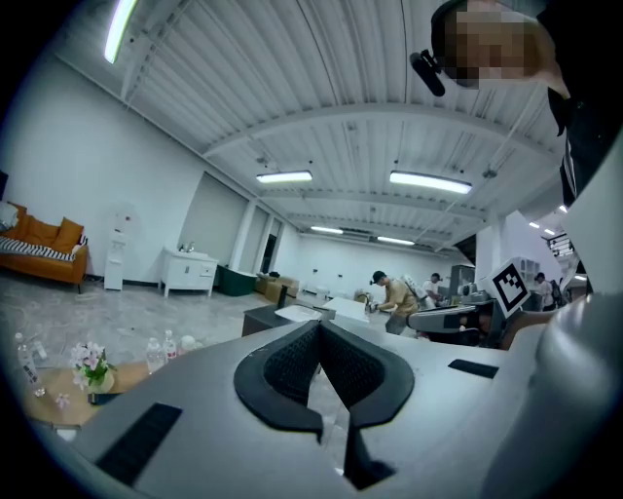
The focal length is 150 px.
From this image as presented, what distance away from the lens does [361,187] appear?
9.354 ft

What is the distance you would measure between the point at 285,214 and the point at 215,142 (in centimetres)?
334.8

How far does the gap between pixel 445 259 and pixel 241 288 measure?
6809mm

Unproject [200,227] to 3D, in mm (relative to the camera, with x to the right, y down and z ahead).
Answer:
(-2566, -455, 2819)

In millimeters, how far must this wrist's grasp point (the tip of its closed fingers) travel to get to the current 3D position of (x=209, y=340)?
2024

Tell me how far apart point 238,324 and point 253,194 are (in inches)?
127.72

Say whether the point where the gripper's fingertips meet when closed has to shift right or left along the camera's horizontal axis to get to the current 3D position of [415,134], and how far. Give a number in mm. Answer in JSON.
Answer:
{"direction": "right", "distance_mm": 1238}

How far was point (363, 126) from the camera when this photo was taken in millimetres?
1482

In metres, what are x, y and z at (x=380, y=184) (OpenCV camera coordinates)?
(1.288, -1.225, 2.584)

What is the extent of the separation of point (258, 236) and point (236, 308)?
2706mm

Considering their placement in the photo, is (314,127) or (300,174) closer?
(314,127)

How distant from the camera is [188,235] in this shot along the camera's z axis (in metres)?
2.576

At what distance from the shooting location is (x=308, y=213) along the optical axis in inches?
199.24

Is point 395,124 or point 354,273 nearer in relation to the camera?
point 395,124

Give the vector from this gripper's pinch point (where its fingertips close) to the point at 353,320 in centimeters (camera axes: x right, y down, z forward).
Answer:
(55.2, 96.1, 178.3)

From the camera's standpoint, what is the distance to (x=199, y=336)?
1.316 m

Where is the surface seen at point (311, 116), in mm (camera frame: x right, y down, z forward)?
(-20, -1496, 1343)

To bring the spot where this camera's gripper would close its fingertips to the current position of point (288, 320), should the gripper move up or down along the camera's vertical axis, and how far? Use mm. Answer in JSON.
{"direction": "down", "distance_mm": 445}

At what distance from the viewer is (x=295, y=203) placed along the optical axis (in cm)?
438.3

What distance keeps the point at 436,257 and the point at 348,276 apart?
344.9 centimetres

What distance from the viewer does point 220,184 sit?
3.092m

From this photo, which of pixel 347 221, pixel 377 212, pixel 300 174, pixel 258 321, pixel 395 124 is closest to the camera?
pixel 258 321

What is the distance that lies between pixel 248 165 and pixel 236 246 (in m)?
2.168

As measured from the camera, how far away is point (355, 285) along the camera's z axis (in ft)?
16.785

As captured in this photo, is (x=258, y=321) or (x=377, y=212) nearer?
(x=258, y=321)

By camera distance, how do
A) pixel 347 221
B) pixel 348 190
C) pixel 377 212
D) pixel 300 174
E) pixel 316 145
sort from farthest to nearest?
1. pixel 347 221
2. pixel 377 212
3. pixel 348 190
4. pixel 300 174
5. pixel 316 145

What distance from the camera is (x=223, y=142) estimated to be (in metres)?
1.985
